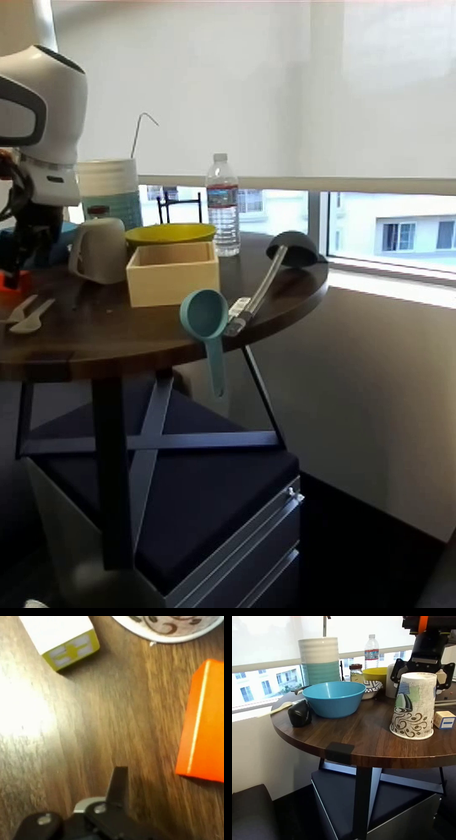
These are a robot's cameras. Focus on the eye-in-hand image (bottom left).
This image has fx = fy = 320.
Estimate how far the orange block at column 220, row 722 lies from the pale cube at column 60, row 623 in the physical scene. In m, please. 0.090
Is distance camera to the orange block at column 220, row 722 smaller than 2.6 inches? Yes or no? No.
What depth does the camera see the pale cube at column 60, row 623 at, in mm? 157
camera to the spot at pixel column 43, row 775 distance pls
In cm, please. 17.8
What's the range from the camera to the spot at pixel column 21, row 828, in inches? 4.3
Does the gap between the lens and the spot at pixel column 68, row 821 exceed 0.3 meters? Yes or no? No.
